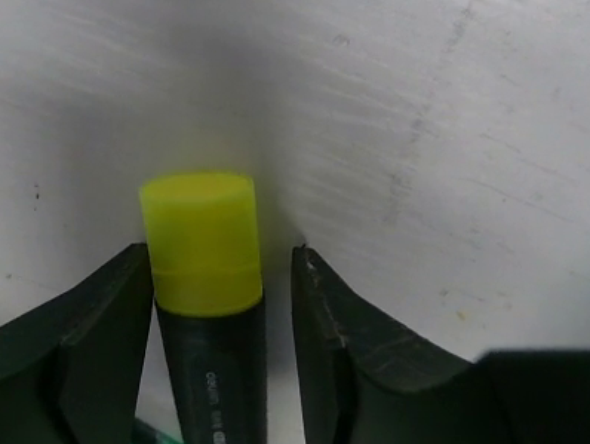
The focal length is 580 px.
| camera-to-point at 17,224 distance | 145 millimeters |
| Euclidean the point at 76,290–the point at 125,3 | 61 millimeters |
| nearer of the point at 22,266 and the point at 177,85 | the point at 177,85 |
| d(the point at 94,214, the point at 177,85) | 41 millimeters |
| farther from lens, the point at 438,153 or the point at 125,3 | the point at 438,153 |
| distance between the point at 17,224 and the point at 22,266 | 13 millimeters |
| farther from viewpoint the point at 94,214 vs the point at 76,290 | the point at 94,214 |
